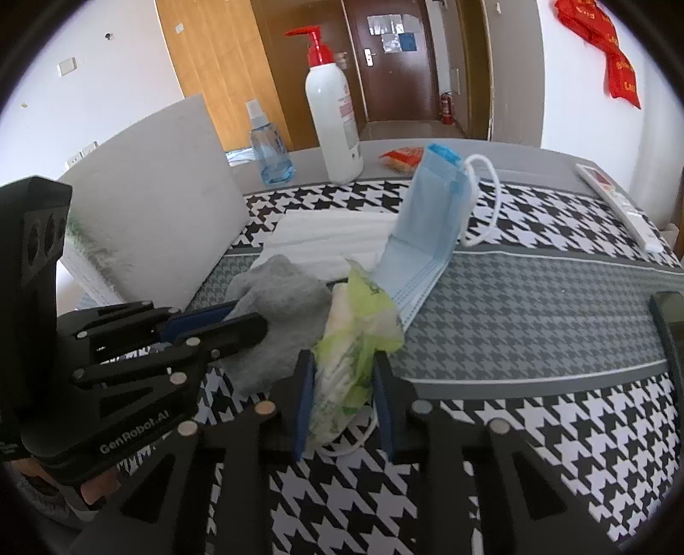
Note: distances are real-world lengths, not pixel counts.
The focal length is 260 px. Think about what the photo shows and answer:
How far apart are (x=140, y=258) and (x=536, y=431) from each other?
279mm

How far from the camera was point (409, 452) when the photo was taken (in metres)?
0.07

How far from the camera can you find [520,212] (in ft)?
0.68

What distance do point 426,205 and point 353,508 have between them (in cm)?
17.0

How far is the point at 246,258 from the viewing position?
23.6 centimetres

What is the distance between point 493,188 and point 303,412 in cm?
28.7

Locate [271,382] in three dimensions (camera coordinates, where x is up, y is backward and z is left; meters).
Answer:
(-0.053, -0.140, 0.041)

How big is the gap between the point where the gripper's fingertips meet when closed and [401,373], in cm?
3.3

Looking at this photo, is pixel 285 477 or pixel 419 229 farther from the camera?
pixel 419 229

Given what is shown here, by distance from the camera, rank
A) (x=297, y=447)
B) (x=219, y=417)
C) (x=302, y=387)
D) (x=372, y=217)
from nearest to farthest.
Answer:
1. (x=297, y=447)
2. (x=302, y=387)
3. (x=219, y=417)
4. (x=372, y=217)

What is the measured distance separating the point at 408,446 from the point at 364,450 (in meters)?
0.06

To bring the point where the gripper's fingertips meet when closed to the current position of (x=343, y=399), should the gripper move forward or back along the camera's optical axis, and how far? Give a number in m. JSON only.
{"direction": "back", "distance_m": 0.021}

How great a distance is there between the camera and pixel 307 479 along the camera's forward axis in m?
0.11

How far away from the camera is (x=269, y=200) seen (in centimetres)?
31.1

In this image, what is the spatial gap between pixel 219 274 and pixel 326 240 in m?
0.11

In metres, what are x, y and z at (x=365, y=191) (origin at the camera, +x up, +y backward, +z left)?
(0.109, -0.274, -0.025)

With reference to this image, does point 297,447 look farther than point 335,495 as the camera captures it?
No

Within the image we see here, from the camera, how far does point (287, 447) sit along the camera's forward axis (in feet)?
0.21

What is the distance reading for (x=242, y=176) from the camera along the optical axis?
1.325 ft

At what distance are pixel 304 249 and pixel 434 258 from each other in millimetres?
103

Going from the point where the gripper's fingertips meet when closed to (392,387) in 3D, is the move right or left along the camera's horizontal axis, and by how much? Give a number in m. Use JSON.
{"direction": "right", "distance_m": 0.018}

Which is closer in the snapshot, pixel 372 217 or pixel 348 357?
pixel 348 357

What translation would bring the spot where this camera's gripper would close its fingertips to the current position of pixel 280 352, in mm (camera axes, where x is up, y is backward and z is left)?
(2, -12, 36)

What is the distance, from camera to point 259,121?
10.80 inches

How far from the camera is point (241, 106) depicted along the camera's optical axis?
1.08 m

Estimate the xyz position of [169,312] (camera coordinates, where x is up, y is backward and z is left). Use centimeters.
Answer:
(-1.3, -13.0, 10.2)

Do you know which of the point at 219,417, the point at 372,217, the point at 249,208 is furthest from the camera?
the point at 249,208
